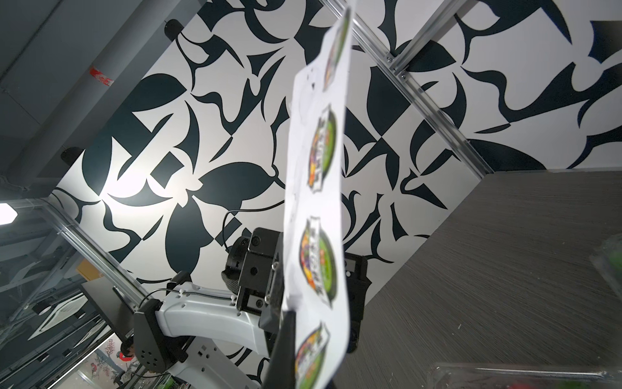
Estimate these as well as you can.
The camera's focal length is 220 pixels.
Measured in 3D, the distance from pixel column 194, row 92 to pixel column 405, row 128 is 65.3 cm.
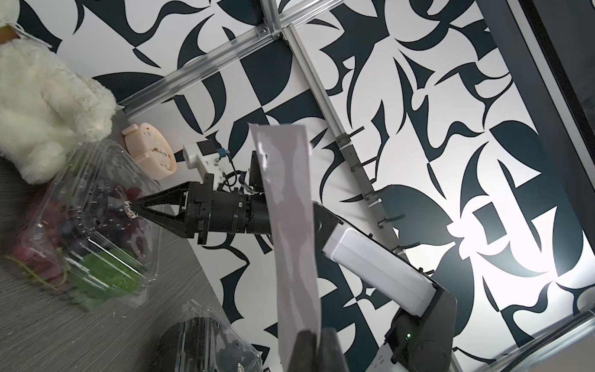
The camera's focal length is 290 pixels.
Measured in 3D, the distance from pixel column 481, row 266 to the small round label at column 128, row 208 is 82.3 cm.
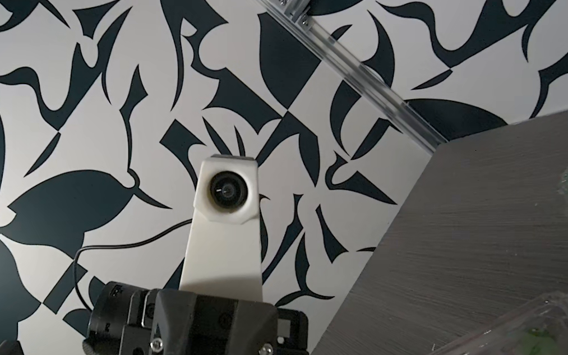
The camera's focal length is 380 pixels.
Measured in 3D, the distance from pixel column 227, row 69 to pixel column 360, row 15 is 26.1 cm.
